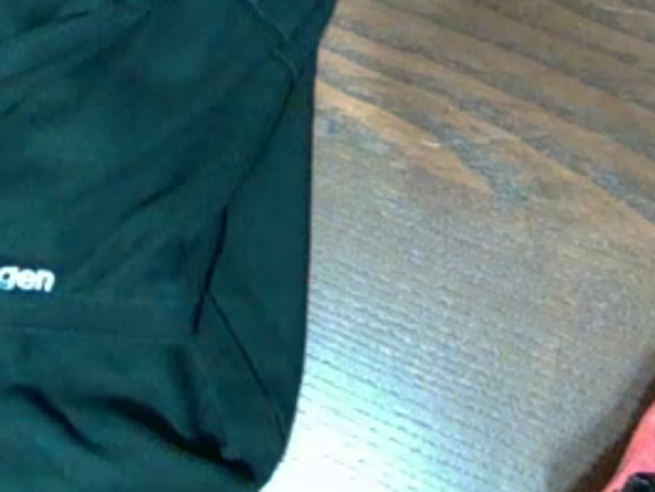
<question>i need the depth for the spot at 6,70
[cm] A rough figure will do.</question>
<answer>26</answer>
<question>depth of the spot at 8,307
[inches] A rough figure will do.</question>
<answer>11</answer>
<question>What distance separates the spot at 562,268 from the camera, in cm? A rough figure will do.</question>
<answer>27</answer>
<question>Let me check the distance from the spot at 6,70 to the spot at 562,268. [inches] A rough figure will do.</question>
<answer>8</answer>
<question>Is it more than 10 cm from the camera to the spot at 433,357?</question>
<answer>yes</answer>
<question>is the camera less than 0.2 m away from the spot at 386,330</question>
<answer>no</answer>
